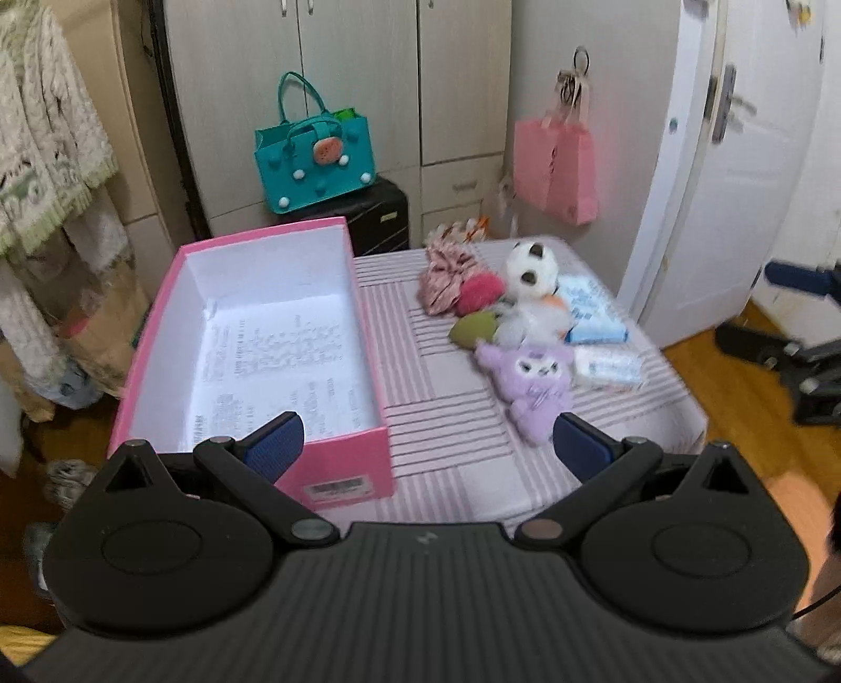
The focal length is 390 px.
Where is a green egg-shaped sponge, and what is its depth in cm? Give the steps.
Pixel: (477, 326)
Endpoints: (450, 340), (496, 322)
Size in pixels = √((496 - 450)² + (340 - 322)²) = 49 px
Real size ≈ 5.3 cm
Distance = focal length · real size / size in pixels = 390 · 5.3 / 49 = 42.2 cm
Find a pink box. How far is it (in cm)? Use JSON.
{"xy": [255, 330], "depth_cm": 44.5}
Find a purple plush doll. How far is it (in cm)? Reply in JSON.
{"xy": [532, 378], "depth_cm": 35.4}
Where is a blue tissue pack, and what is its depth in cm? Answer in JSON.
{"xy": [588, 300], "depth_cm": 47.1}
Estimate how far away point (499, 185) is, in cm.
136.7
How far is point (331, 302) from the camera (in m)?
0.480
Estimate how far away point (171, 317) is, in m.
0.347
